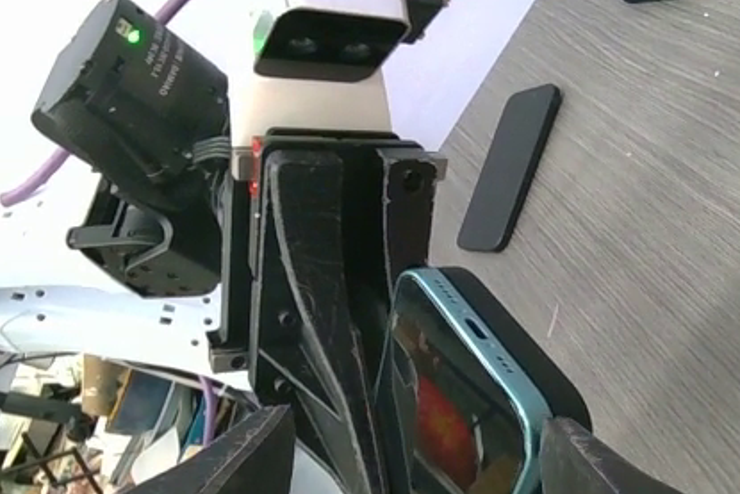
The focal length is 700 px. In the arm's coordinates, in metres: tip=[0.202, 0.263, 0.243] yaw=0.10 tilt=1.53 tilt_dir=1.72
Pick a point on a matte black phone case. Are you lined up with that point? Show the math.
Matte black phone case: at (564, 402)
Spot straight below the gripper: (508, 463)
Error right in the image ≈ 0.018 m
Error up in the image ≈ 0.008 m
Image right, in the arm's axes = (cos(yaw), sin(yaw)) = (cos(0.10), sin(0.10)) = (0.995, 0.100)
Image up, in the arm's axes = (-sin(yaw), cos(yaw)) = (-0.100, 0.995)
Move = error right × image right + error up × image up = 0.018 × (0.995, 0.100) + 0.008 × (-0.100, 0.995) = (0.017, 0.010) m
Target = tip + move = (0.202, 0.263) + (0.017, 0.010) = (0.219, 0.273) m
Length of the move = √(0.017² + 0.010²) = 0.01972 m
Lined up (within 0.02 m)? 0.01972 < 0.02, so yes
